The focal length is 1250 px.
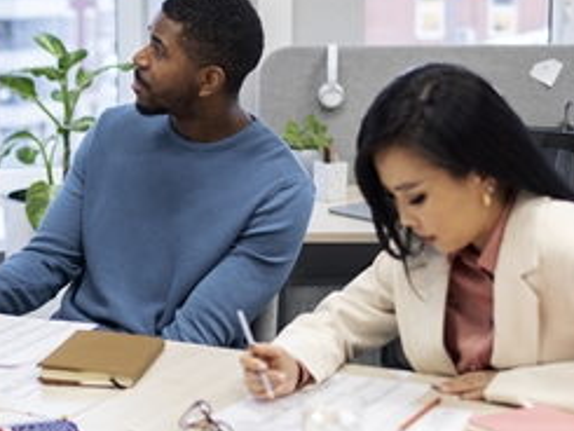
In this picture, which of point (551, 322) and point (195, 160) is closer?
point (551, 322)

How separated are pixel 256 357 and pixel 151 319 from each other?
0.61m

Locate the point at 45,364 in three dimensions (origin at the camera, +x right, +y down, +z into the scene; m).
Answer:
(-0.34, 0.21, 1.74)

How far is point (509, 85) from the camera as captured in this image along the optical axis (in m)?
3.70

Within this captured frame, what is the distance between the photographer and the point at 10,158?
411cm

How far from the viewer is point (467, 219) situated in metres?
1.69

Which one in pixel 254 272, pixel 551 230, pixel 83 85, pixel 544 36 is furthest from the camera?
pixel 544 36

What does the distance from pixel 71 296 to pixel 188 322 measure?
334mm

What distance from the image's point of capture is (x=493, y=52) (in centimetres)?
371

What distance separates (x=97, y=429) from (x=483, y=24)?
9.94 ft

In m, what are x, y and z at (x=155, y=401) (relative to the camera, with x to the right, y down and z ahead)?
(-0.18, 0.25, 1.67)

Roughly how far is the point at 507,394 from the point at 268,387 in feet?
1.01

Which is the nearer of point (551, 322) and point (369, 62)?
point (551, 322)

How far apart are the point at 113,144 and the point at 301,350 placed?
2.74 feet

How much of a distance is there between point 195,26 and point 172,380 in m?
0.79

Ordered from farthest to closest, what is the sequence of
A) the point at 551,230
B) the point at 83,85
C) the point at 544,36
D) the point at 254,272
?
1. the point at 544,36
2. the point at 83,85
3. the point at 254,272
4. the point at 551,230

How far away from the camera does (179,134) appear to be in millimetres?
2380

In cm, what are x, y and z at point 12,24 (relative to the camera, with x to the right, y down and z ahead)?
(-90, -63, 401)

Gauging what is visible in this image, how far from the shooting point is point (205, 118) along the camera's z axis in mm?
2341

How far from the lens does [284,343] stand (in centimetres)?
174

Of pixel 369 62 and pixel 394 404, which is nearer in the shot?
pixel 394 404

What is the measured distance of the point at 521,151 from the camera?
170 cm

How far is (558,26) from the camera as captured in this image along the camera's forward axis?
4.32 m
